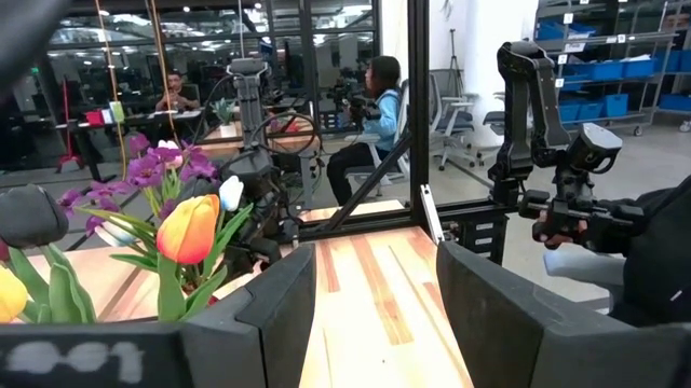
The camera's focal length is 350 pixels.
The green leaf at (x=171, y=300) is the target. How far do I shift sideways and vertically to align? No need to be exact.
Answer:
Go 13 centimetres to the left and 9 centimetres down.
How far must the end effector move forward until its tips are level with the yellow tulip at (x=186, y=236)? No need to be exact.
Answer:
10 centimetres more.
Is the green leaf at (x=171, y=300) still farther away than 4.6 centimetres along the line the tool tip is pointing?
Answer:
Yes.
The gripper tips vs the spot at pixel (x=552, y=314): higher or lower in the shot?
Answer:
In the shot, the gripper tips appear higher than the spot at pixel (x=552, y=314).
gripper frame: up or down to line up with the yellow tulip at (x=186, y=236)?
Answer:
To aim directly at the yellow tulip at (x=186, y=236), the end effector must shift, in its own frame, down.
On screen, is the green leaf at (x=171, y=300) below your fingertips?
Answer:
Yes.
